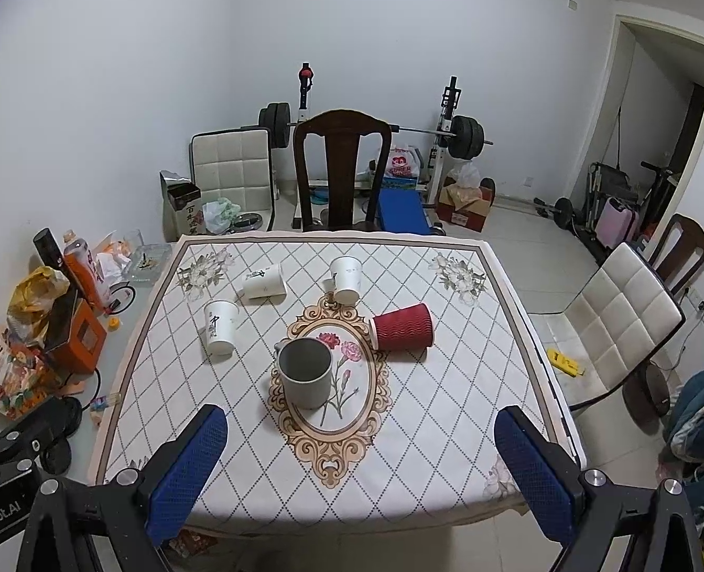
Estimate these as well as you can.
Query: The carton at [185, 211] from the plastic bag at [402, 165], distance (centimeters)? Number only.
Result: 151.3
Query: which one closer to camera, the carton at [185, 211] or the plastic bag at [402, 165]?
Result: carton
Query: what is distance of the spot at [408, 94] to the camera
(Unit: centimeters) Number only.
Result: 209.2
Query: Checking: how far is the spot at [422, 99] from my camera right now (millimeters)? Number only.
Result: 2126
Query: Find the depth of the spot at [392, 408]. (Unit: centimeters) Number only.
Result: 52.7
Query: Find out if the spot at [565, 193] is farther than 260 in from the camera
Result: no
